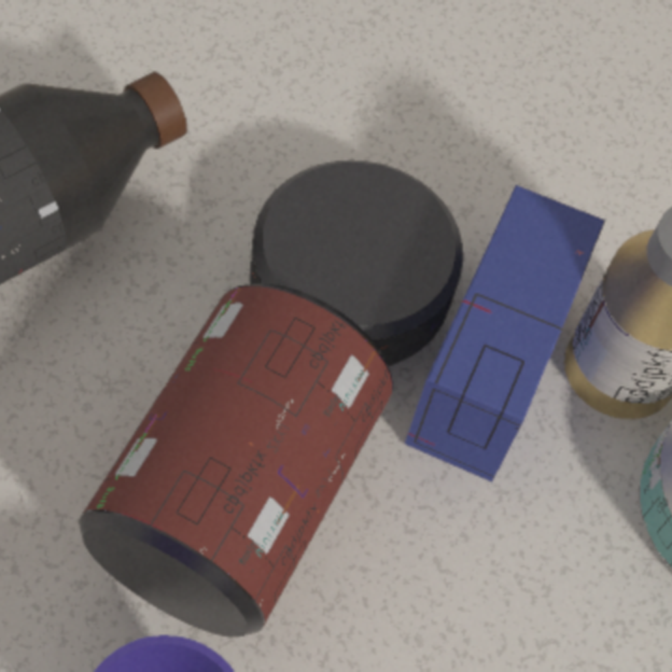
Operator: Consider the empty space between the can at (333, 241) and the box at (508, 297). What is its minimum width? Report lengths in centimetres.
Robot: 0.5
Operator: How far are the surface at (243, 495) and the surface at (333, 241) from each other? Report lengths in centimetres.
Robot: 13.4
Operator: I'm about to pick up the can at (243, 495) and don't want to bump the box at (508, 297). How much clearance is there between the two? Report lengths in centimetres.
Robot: 1.0
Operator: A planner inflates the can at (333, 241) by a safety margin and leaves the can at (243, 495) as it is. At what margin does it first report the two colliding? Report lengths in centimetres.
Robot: 0.9
